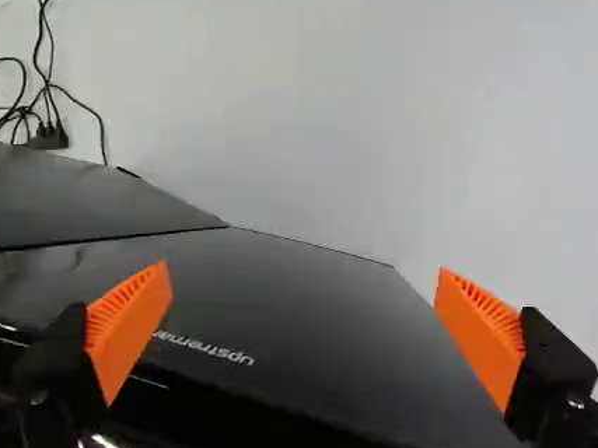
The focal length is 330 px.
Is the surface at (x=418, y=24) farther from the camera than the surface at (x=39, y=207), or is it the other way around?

The surface at (x=418, y=24)

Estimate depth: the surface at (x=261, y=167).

96.9 cm

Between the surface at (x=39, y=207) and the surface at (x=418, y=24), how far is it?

98.3 cm

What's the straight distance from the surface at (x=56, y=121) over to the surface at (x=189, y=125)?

44.6 cm

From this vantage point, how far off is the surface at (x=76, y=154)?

104.9 cm

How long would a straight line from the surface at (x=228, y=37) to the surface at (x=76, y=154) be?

60.2 cm

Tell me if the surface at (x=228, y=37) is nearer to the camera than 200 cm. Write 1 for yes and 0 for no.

1

